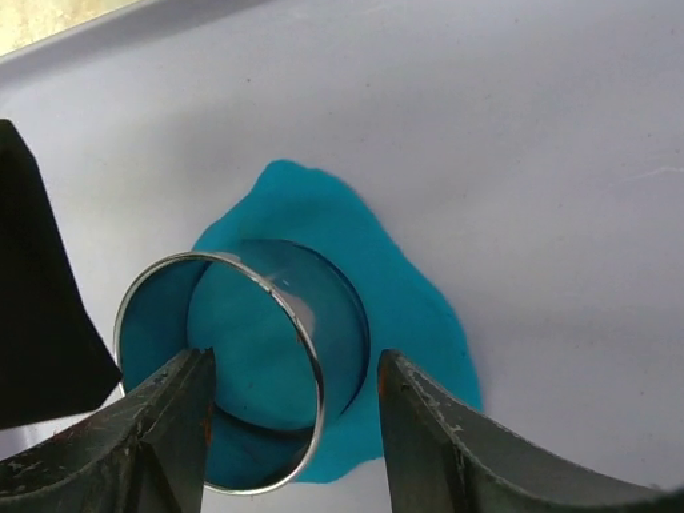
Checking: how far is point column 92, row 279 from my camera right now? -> It's about 0.216 m away.
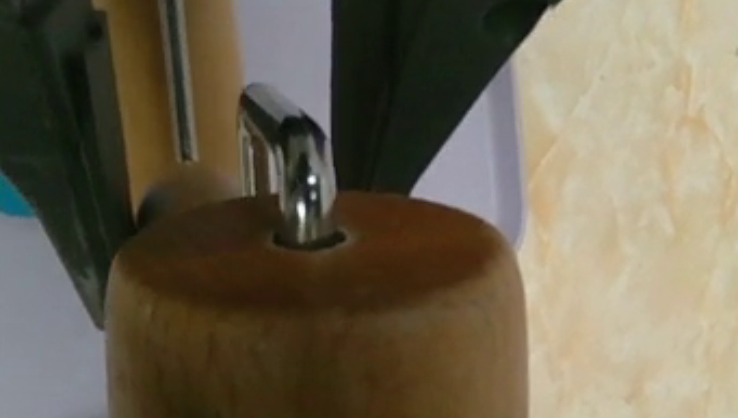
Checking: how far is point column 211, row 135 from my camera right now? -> It's about 0.164 m away.
